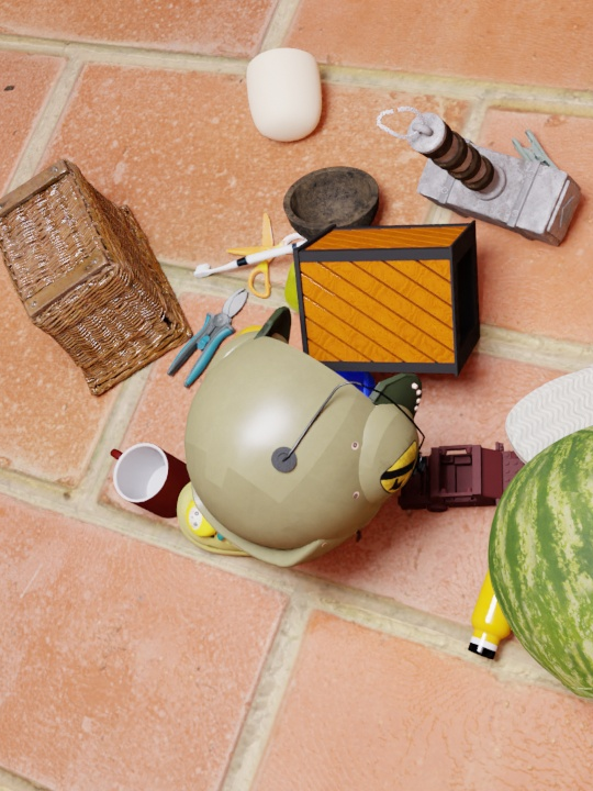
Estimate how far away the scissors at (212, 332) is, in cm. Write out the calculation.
Edge pixels: (240, 289), (172, 376)
Actual size parallel to the image plane ≈ 14.4 cm
Size in the image = √((240 − 172)² + (376 − 289)²) = 110 px
Focal length ≈ 1010 px
Distance = focal length × actual size ÷ size in the image = 1010 × 14.4 ÷ 110 = 132.2 cm
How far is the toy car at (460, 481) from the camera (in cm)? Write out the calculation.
Edge pixels: (398, 503), (522, 462)
Actual size parallel to the image plane ≈ 14.3 cm
Size in the image = √((522 − 398)² + (503 − 462)²) = 131 px
Distance = focal length × actual size ÷ size in the image = 1010 × 14.3 ÷ 131 = 110.3 cm
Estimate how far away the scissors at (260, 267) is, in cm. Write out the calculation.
Edge pixels: (265, 212), (259, 298)
Actual size parallel to the image plane ≈ 11.3 cm
Size in the image = √((265 − 259)² + (298 − 212)²) = 86 px
Distance = focal length × actual size ÷ size in the image = 1010 × 11.3 ÷ 86 = 132.7 cm
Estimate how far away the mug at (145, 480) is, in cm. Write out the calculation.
Edge pixels: (113, 480), (190, 480)
Actual size parallel to the image plane ≈ 9.4 cm
Size in the image = 190 − 113 = 77 px
Distance = focal length × actual size ÷ size in the image = 1010 × 9.4 ÷ 77 = 123.3 cm
